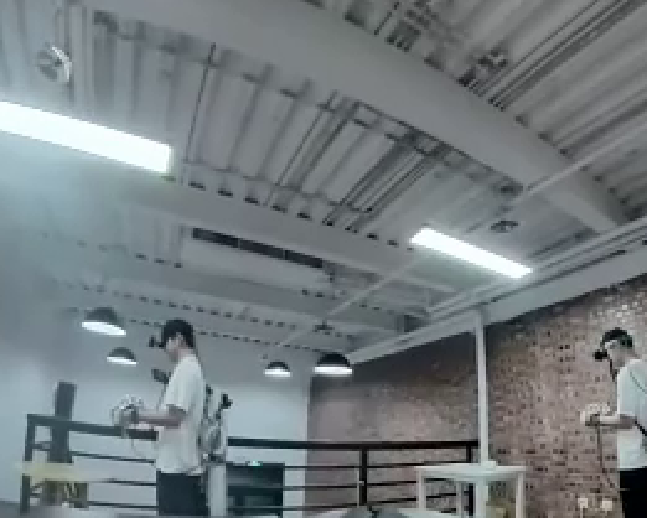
Of the spot at pixel (276, 117) and the spot at pixel (437, 430), the one with the larger depth is the spot at pixel (437, 430).
How much farther the spot at pixel (586, 482) is than the spot at pixel (472, 87) from the camera: 0.41m.
The spot at pixel (276, 117) and the spot at pixel (469, 83) are 1.29m apart.
In this image, the depth of the spot at pixel (469, 83) is roughly 2.14m.
The distance from the camera to the spot at pixel (616, 127) is 2.19m.
The Euclidean distance from the spot at pixel (586, 482) to the spot at pixel (60, 439) measures 5.01m.
A string stretched from the spot at pixel (437, 430) to the spot at pixel (472, 87) would measure 4.22m.
